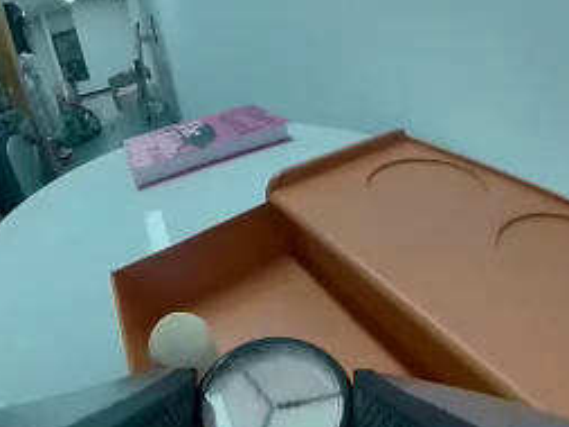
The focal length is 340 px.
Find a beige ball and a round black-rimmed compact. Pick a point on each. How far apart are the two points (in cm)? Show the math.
Beige ball: pixel (181, 340), depth ≈ 16.5 cm
Round black-rimmed compact: pixel (273, 419), depth ≈ 8.8 cm
Difference across the image ≈ 4.7 cm
Depth difference = 16.5 - 8.8 = 7.7 cm
Total distance = √(difference across the image² + depth difference²) = √(4.7² + 7.7²) = 9.0 cm
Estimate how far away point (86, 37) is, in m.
3.591
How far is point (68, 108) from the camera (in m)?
3.366
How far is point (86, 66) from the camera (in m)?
3.722
